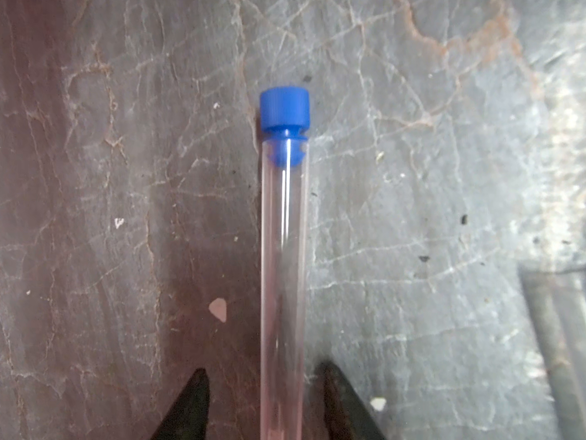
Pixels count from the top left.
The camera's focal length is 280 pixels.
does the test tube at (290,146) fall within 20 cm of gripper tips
Yes.
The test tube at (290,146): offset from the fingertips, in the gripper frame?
0.7 cm right; 6.7 cm up; 3.1 cm forward.
